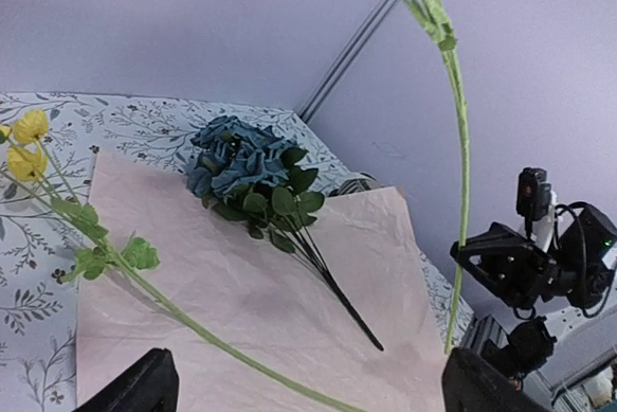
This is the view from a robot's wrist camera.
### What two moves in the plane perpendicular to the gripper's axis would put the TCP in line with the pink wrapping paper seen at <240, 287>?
left 0.086 meters / down 0.209 meters

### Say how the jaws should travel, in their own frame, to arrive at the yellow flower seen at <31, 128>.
left 0.280 meters / up 0.019 meters / forward 0.220 meters

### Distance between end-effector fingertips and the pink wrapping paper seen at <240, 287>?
approximately 0.355 meters

